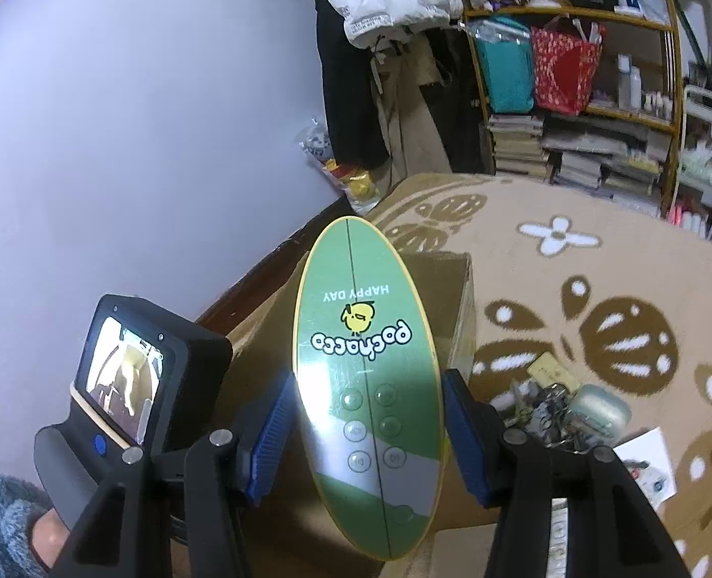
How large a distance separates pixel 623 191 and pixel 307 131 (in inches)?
45.83

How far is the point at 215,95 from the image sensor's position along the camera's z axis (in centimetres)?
84.6

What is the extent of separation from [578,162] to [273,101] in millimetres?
1089

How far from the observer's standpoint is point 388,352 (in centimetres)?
11.8

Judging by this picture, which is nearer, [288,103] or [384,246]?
[384,246]

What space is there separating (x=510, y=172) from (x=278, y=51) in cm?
96.5

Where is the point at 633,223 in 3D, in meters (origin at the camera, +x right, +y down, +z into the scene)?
(0.388, -0.095, 0.312)

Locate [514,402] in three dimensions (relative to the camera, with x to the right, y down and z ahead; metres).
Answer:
(0.134, 0.096, 0.233)

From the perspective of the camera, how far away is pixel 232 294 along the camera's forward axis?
115.4cm

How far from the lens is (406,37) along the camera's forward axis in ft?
2.460

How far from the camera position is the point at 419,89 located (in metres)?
0.901

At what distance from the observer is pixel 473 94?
0.939m

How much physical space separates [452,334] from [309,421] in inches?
3.96

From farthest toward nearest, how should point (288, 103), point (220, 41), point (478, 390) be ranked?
point (288, 103) → point (220, 41) → point (478, 390)

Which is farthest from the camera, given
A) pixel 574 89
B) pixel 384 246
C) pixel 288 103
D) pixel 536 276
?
pixel 288 103

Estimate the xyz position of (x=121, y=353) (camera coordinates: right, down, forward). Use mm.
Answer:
(-106, 28, 112)

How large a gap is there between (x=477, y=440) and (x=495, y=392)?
19.9cm

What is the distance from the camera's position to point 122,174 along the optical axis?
74.4 cm

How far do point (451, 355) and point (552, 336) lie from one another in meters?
0.163

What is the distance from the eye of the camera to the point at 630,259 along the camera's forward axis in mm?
275

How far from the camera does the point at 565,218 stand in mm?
364

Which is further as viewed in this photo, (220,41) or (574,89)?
(220,41)

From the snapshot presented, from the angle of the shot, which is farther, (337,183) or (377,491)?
(337,183)
